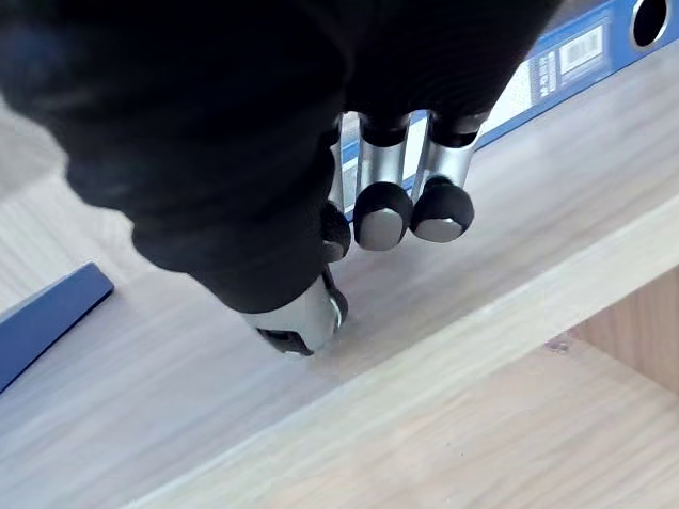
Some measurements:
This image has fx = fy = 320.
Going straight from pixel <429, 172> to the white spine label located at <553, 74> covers sixteen centimetres.
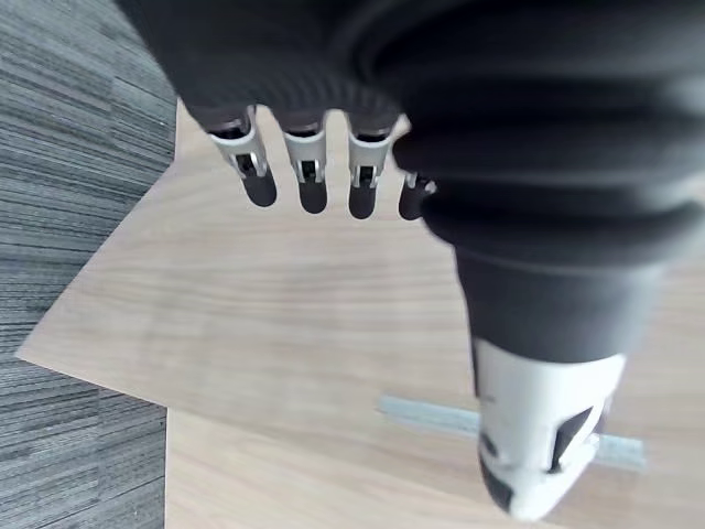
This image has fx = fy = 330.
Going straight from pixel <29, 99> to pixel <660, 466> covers eighty-two centimetres.
